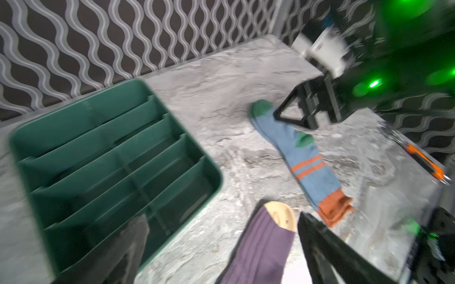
Comparing the sock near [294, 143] and the green divided tray near [111, 163], the object at the smaller distance from the gripper's fingertips is the green divided tray.
Side of the orange cuff the gripper is on (as seen in the image): left
The orange cuff is the target; the vertical direction the green divided tray near [111, 163] needs to travel in the image is down.
